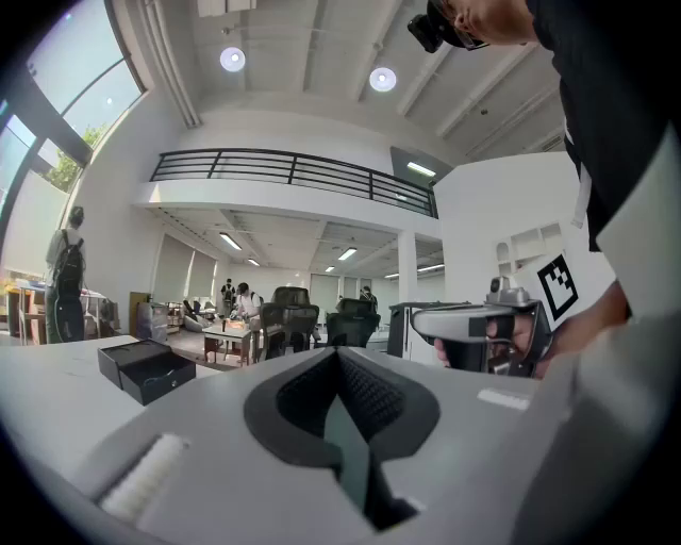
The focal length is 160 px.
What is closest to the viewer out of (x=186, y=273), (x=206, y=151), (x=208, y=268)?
(x=206, y=151)

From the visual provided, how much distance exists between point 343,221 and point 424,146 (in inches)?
133.18

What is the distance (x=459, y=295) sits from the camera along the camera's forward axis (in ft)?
8.208

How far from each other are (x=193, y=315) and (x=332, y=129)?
6493 mm

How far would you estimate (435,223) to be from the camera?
2971 mm

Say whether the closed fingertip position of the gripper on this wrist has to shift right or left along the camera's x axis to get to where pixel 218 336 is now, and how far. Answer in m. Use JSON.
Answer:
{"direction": "left", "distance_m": 1.593}

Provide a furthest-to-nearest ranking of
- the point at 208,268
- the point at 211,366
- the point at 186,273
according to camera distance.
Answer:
the point at 208,268 > the point at 186,273 > the point at 211,366

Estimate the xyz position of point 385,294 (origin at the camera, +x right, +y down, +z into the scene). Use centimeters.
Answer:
(187.9, 99.4, 591.0)

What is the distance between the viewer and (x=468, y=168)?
232.7 centimetres

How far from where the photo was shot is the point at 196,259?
4.284 meters

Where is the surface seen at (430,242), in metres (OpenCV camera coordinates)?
(2.121, -0.589, 3.295)

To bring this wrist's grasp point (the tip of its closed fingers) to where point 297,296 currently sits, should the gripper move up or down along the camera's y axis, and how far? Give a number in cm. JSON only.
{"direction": "down", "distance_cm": 19.6}

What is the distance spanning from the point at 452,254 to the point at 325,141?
3.543 m

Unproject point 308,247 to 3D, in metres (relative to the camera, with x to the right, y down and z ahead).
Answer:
(-0.837, -0.617, 4.690)

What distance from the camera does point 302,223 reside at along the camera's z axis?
10.507ft

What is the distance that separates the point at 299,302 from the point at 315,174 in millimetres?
2426

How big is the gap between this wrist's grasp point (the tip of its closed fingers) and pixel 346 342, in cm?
155.6

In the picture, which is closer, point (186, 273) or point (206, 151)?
point (206, 151)

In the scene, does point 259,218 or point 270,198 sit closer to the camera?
point 270,198

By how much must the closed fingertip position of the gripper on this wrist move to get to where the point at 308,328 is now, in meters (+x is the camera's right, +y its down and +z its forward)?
(-0.265, 0.496, 1.291)

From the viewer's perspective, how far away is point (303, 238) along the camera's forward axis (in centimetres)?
407.6

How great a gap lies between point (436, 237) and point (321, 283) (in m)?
4.112

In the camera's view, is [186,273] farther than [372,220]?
Yes

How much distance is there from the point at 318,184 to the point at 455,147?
4.808 m

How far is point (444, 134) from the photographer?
11.218 ft

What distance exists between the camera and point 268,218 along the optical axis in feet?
10.151

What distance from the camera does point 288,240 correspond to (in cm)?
418.5
